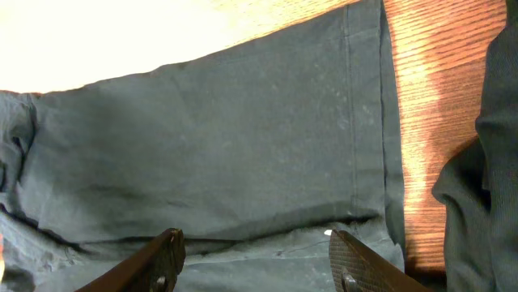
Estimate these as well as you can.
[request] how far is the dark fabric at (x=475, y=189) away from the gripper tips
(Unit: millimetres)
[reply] 164 mm
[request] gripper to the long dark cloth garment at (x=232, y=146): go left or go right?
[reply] Left
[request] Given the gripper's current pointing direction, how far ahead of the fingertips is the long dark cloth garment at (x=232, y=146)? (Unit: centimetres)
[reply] 14.6 cm
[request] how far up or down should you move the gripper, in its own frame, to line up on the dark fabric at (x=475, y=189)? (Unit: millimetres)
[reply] 27 mm down
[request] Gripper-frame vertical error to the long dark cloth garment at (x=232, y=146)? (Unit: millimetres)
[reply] 29 mm down
